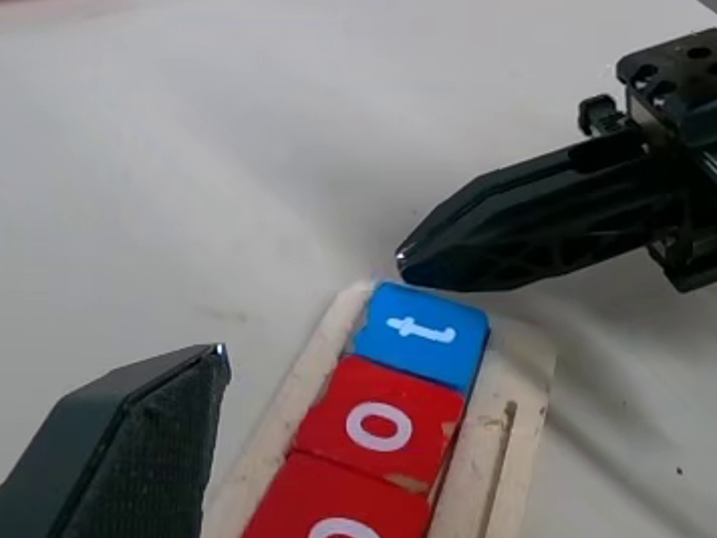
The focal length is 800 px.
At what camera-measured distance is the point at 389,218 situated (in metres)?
0.262

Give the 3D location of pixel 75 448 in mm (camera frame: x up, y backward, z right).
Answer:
(-16, -73, -25)

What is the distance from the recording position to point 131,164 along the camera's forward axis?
0.266 m

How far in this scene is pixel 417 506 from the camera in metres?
0.161

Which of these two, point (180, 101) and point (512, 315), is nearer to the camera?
point (512, 315)

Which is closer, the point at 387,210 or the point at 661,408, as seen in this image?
the point at 661,408

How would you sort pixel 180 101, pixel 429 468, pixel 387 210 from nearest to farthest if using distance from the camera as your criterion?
pixel 429 468 → pixel 387 210 → pixel 180 101

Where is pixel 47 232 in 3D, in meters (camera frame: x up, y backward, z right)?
(0.010, -0.231, -0.086)

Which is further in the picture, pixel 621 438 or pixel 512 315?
pixel 512 315

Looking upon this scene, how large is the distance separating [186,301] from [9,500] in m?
0.150

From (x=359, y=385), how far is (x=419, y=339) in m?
0.025

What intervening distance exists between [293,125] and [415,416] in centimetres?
15.2

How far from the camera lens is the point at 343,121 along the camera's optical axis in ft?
1.020

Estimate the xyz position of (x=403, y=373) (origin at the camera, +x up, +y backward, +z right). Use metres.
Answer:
(-0.026, -0.194, 0.011)

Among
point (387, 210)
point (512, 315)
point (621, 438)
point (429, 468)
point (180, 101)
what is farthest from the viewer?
point (180, 101)

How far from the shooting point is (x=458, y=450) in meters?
0.183

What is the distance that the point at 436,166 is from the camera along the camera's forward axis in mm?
293

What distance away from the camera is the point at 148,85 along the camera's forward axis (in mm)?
311

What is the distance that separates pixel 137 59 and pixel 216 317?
0.516ft

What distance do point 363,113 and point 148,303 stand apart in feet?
0.455

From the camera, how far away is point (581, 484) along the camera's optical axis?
182mm

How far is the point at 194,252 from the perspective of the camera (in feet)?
0.765

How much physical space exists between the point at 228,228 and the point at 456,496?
0.113 metres
